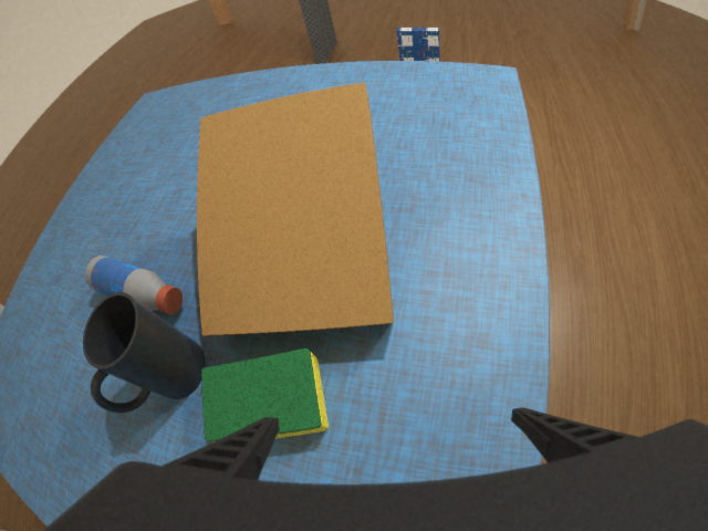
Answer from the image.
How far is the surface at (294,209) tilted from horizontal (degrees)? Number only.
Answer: 25
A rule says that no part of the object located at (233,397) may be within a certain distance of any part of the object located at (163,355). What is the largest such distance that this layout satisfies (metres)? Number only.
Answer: 0.02
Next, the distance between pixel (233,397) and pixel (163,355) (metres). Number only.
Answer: 0.07
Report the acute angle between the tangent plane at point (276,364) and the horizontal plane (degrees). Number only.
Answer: 0
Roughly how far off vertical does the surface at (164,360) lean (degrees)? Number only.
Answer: 0
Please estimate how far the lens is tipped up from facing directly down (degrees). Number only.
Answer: 32
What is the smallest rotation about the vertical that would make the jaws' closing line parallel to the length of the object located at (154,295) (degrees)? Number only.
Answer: 18
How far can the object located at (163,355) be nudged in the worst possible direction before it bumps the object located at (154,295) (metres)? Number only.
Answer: 0.02
